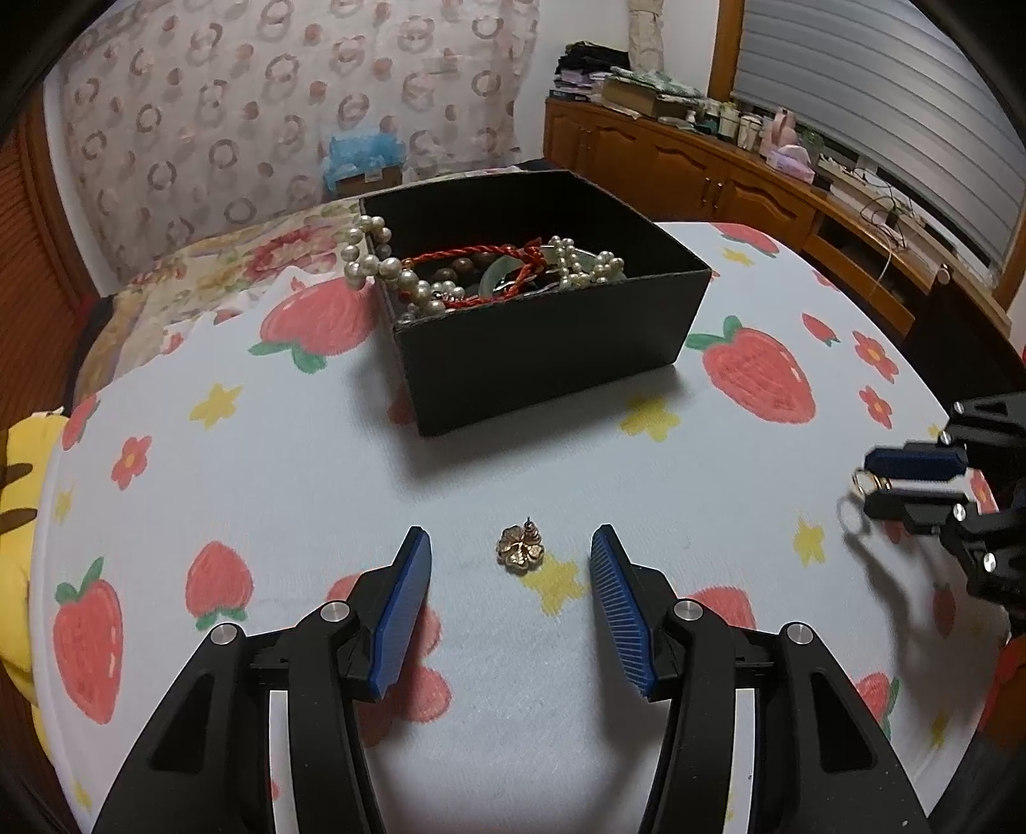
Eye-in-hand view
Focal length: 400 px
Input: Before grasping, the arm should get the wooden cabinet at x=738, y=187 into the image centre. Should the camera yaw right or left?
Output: right
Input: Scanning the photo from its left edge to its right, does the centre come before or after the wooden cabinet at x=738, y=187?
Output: before
